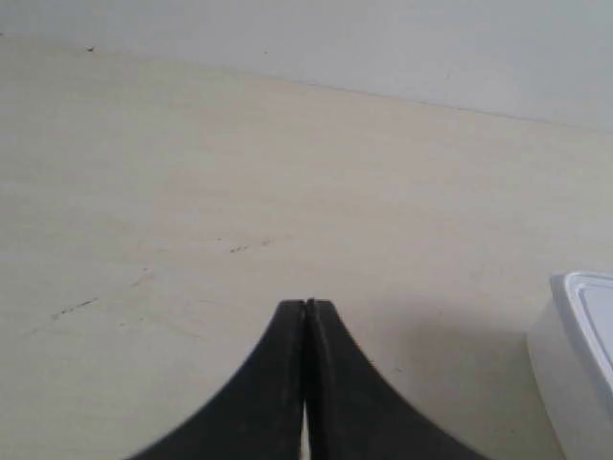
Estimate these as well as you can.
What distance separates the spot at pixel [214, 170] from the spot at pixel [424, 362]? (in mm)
Looks like 258 mm.
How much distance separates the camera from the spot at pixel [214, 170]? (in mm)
Around 454 mm.
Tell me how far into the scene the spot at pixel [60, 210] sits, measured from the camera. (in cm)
Its depth is about 37.5 cm.
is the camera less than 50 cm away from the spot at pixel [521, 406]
yes
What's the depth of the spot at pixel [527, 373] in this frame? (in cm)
Roughly 32.5 cm.
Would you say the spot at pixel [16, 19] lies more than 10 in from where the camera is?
yes
